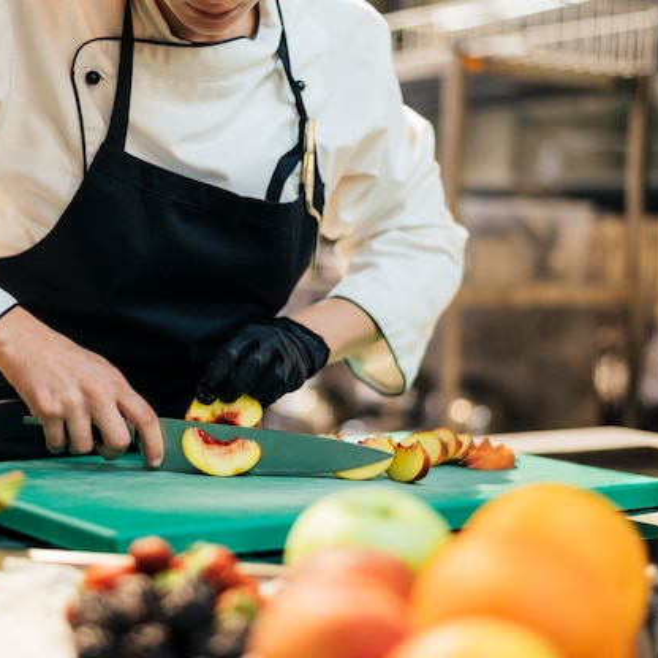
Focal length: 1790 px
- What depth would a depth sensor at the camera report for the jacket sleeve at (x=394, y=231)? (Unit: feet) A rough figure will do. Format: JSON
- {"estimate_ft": 6}
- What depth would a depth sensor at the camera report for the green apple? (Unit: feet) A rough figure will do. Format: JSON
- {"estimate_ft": 3}
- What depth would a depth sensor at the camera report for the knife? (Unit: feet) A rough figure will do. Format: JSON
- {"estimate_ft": 4}
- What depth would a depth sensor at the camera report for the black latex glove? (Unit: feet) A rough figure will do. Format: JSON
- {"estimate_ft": 5}
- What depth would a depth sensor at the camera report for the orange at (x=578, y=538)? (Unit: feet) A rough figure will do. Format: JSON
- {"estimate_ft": 3}
